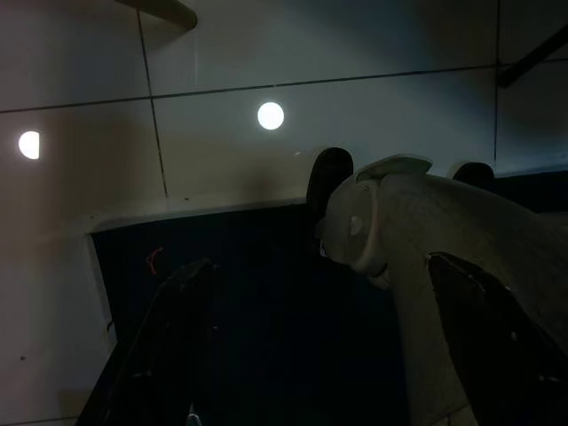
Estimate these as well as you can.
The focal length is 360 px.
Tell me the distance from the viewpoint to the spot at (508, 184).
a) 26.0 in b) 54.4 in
a
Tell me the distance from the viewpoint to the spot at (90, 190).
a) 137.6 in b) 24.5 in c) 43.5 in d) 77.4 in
b
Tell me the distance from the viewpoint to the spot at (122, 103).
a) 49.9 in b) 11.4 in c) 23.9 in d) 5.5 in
c
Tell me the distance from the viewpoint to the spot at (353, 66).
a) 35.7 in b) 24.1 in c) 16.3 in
b
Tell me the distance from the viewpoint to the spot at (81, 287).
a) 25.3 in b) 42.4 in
a
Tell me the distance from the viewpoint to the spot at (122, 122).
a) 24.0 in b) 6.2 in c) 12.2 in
a
